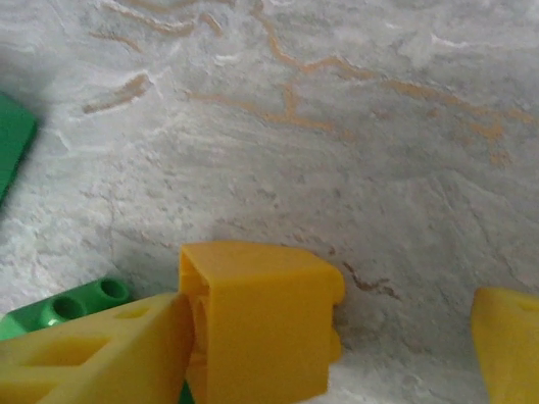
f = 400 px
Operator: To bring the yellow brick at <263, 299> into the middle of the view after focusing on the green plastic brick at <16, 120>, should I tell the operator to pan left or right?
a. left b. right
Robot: b. right
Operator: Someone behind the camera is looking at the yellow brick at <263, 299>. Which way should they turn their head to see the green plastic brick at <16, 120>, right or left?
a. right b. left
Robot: b. left
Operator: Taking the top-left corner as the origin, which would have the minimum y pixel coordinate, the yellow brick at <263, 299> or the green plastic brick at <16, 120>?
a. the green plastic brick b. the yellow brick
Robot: a. the green plastic brick
